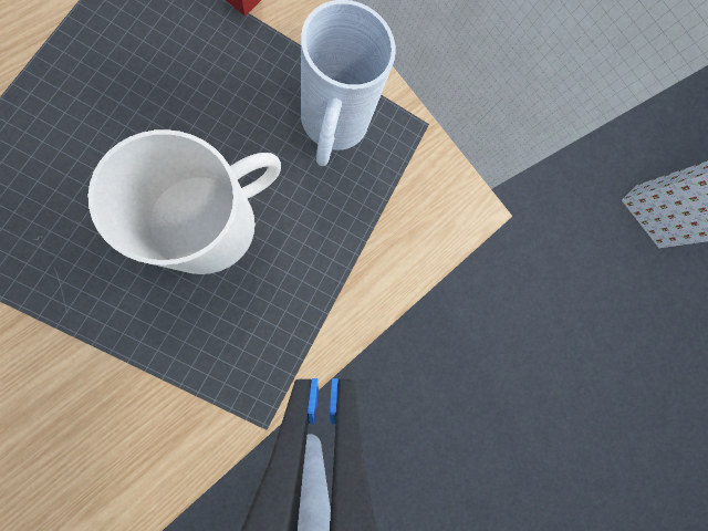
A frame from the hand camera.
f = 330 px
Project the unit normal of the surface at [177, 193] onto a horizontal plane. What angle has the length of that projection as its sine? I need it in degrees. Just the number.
0
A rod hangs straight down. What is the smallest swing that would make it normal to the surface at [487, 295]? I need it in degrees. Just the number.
0
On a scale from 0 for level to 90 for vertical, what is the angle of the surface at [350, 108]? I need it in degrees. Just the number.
90
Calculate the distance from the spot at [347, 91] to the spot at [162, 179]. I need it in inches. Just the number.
7
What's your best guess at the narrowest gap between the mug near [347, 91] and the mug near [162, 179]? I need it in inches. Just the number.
1
